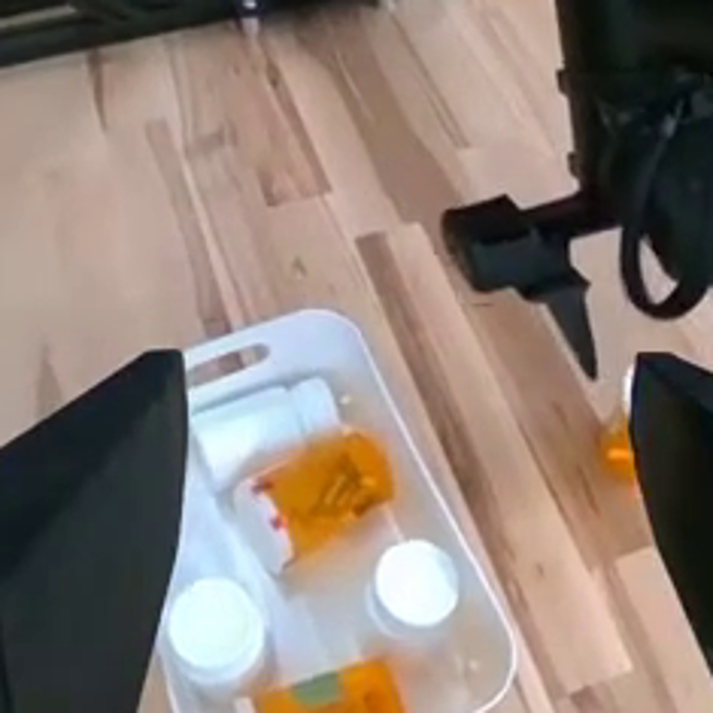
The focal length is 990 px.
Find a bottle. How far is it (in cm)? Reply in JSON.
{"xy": [323, 489], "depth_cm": 49.0}
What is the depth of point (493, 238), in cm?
43.2
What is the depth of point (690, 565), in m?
0.092
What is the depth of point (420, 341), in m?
0.572
